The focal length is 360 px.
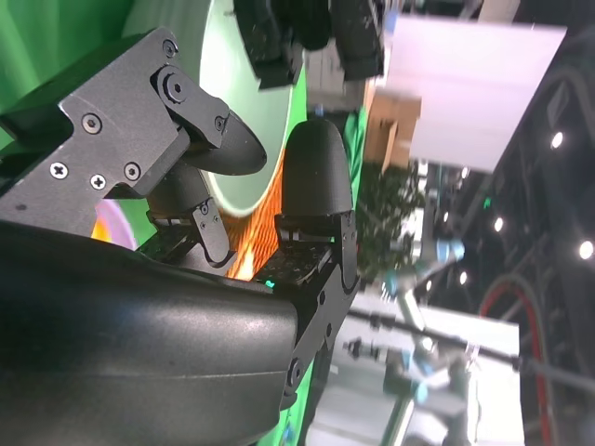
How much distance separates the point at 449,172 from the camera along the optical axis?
5.25 meters

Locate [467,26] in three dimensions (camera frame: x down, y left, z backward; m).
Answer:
(-1.142, -0.966, -2.091)

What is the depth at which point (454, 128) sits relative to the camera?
2594 millimetres

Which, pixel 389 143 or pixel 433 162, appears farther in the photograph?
pixel 433 162

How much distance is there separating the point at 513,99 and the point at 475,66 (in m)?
0.36

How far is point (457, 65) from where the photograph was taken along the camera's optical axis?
7.422 ft

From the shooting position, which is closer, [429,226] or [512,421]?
[512,421]

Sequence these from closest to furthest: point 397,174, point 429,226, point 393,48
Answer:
point 393,48
point 397,174
point 429,226

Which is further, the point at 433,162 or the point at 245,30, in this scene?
the point at 433,162

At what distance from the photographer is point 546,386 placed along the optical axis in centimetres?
348.5

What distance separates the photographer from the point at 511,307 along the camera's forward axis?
452.8cm

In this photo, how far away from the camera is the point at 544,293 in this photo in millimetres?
3892

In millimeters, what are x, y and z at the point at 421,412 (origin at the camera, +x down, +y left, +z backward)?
(837, -527, -1577)

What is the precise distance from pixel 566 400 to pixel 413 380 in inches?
116.68

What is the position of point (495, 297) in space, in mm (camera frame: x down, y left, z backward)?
(1059, -2692, -5003)

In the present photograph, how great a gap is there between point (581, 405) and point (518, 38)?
3154 mm

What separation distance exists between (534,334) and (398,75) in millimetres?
3334

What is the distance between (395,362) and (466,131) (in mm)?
1852

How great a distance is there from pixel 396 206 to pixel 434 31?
2.62 m

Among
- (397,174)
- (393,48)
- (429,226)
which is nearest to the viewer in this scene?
(393,48)

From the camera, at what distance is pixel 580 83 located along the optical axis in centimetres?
371.8

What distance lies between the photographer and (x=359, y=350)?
149.0 cm

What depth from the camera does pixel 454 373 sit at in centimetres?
161.8
